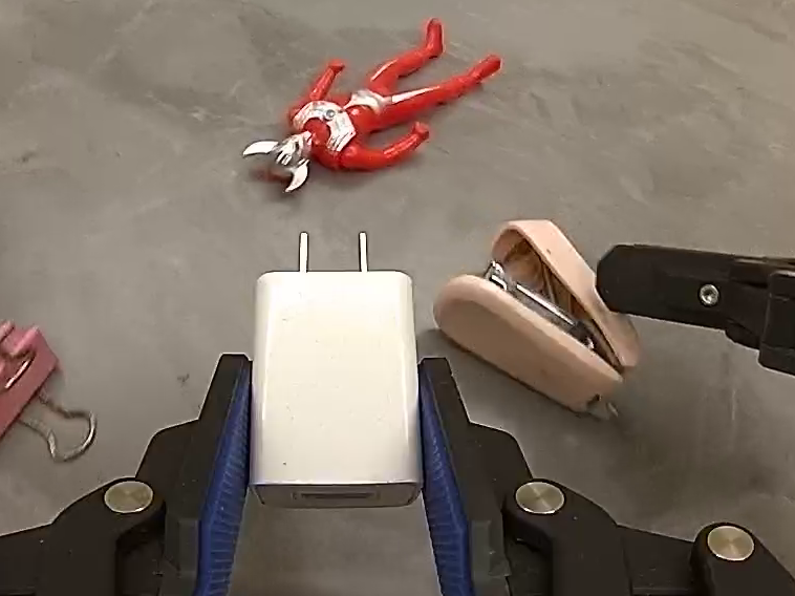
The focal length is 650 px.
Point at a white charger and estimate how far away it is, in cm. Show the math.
Location: (335, 378)
Edges: (252, 369), (417, 369)
Size in the image = 417 - 252 = 165 px
True size ~ 3.0 cm
Depth = focal length * true size / size in the image = 650 * 3.0 / 165 = 11.8 cm
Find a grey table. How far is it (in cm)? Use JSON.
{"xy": [647, 83], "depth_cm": 30.6}
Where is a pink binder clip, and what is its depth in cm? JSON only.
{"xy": [0, 381], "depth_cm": 14.5}
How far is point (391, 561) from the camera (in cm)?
14.3
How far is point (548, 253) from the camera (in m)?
0.181
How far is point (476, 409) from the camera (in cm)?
17.5
